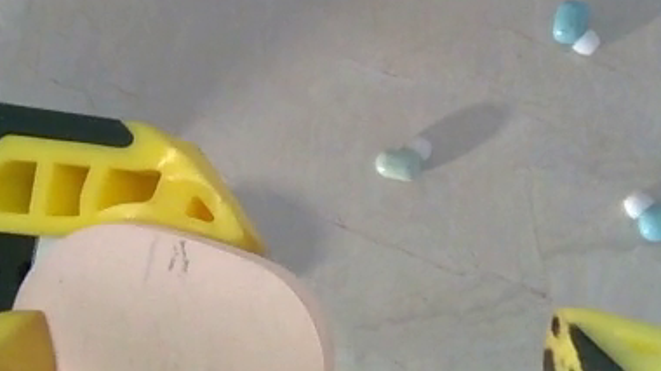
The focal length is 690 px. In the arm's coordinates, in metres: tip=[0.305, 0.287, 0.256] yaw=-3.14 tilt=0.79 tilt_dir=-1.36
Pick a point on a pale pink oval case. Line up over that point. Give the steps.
Pale pink oval case: pixel (193, 345)
Spot straight below the gripper: (325, 338)
Error right in the image ≈ -0.023 m
Error up in the image ≈ -0.001 m
Image right, in the arm's axes = (cos(yaw), sin(yaw)) = (cos(-3.14), sin(-3.14)) = (-1.000, -0.002)
Image up, in the arm's axes = (-sin(yaw), cos(yaw)) = (0.002, -1.000)
Move = error right × image right + error up × image up = -0.023 × (-1.000, -0.002) + (-0.001) × (0.002, -1.000) = (0.023, 0.001) m
Goal = tip + move = (0.305, 0.287) + (0.023, 0.001) = (0.328, 0.288) m
Distance to move = √(0.023² + 0.001²) = 0.023 m
Lined up before the move (within 0.02 m)? 0.023 ≥ 0.02, so no
